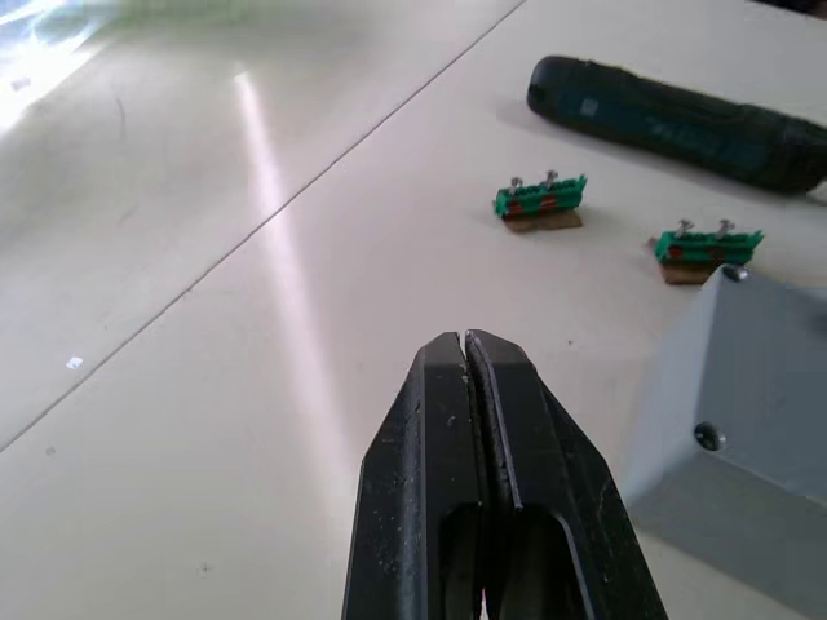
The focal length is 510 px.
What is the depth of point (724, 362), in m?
0.145
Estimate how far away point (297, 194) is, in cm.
27.1
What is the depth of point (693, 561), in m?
0.161
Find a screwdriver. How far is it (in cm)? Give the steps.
Pixel: (768, 149)
Edge pixels: (670, 157), (689, 90)
Size in pixels = sqrt((689 - 670)^2 + (157 - 90)^2) = 70 px
Real size: about 3.7 cm
Distance = focal length * real size / size in pixels = 510 * 3.7 / 70 = 27.0 cm
